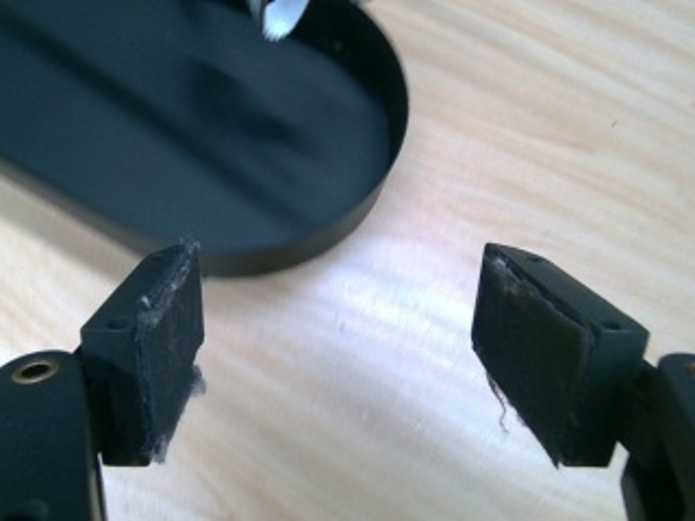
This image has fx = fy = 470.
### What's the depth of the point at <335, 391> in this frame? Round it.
I'd estimate 0.18 m.

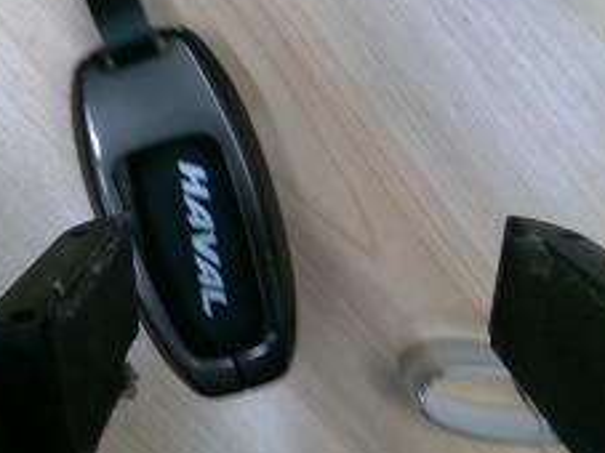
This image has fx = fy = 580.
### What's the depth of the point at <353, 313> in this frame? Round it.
I'd estimate 0.16 m.

